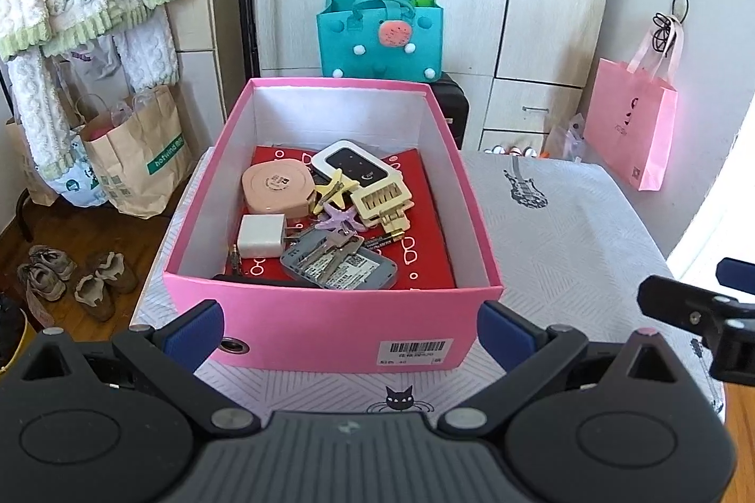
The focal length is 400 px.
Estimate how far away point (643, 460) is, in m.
0.040
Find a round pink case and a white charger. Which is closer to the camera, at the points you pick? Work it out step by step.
Round pink case: at (277, 189), depth ≈ 39.5 cm
White charger: at (262, 237), depth ≈ 35.2 cm
Depths: 35.2 < 39.5
Answer: white charger
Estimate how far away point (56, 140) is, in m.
0.767
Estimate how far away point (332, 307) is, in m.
0.222
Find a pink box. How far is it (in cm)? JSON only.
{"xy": [335, 324], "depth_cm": 23.5}
